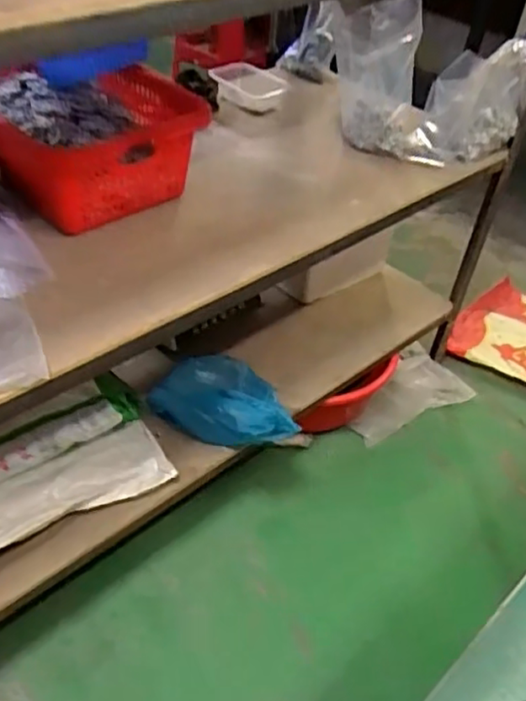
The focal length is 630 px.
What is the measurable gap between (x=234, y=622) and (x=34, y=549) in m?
0.40

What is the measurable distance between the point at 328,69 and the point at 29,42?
1139mm

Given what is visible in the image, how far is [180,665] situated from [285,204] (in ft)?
2.74

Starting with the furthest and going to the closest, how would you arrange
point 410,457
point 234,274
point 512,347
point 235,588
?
point 512,347, point 410,457, point 235,588, point 234,274

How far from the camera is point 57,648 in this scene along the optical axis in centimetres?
106.0

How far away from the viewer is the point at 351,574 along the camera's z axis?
1.22 m

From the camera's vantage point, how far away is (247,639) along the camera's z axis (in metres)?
1.10

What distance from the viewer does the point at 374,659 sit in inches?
41.68

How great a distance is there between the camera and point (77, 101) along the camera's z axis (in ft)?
4.07

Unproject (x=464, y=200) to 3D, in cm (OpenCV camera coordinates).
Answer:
(71.2, -50.3, 242.3)

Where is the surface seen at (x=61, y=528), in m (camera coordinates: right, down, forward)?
(-0.342, 0.305, 1.021)

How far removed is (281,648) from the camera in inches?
42.91

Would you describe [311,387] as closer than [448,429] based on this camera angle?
Yes

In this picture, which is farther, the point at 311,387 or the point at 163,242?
the point at 311,387

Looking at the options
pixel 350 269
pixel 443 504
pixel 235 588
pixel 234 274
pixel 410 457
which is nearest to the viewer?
pixel 234 274

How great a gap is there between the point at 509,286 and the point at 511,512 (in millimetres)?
927

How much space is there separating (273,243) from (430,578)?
27.44 inches

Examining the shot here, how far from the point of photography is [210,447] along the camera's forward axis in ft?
3.98

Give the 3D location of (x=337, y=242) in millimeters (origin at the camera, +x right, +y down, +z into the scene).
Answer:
(119, -164, 1087)

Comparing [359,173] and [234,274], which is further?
[359,173]

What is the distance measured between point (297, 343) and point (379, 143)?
430 millimetres

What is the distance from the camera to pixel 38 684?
100.4cm

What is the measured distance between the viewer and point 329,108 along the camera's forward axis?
1.47 metres
